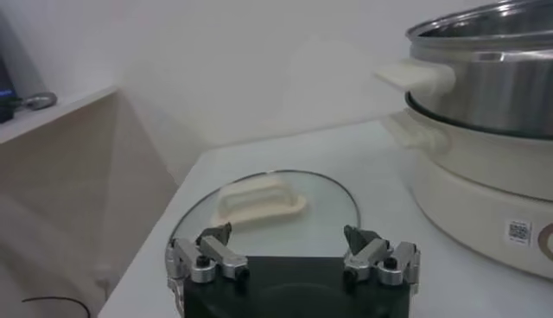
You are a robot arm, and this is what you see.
Q: When you look at this photo, can you tell me which of the two, point (x=492, y=136) or point (x=178, y=176), is positioned farther away from the camera that took it?
A: point (x=178, y=176)
Q: Depth reading at point (x=81, y=47), in m? Digits only.
A: 0.636
Q: From the camera, how far is point (x=359, y=153), in m? Digits only.
A: 0.537
Q: Which is closer to where the photo was taken from, point (x=86, y=302) or point (x=314, y=60)?
A: point (x=314, y=60)
Q: What distance is point (x=341, y=276) from the camera at, in m? Digits only.
A: 0.141
Q: how far away is point (x=341, y=276) from point (x=492, y=136)
Answer in m. Digits only.
A: 0.175
